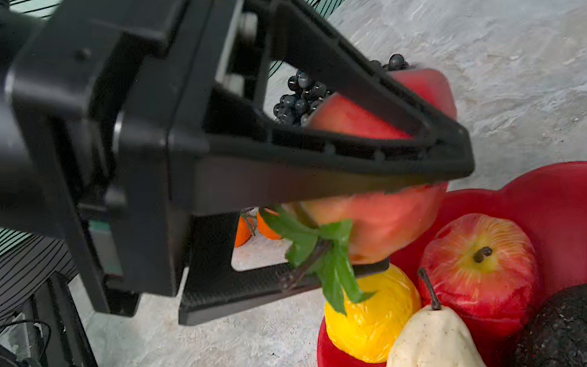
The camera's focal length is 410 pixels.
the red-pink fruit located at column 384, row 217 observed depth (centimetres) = 11.6
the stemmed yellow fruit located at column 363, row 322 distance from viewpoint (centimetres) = 22.2
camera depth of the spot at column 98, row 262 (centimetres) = 11.4
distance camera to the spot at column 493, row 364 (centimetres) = 22.1
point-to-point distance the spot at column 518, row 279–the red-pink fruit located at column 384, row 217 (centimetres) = 13.0
